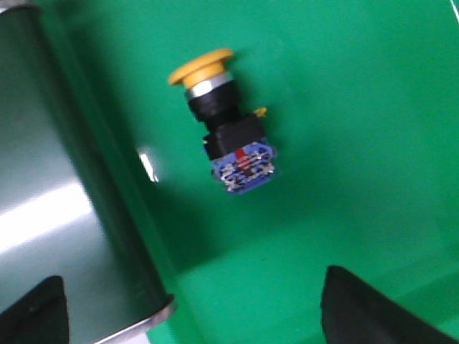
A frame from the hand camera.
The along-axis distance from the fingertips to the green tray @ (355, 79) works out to 16 cm.
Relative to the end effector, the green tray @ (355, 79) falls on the right.
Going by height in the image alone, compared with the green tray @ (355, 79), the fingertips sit lower.
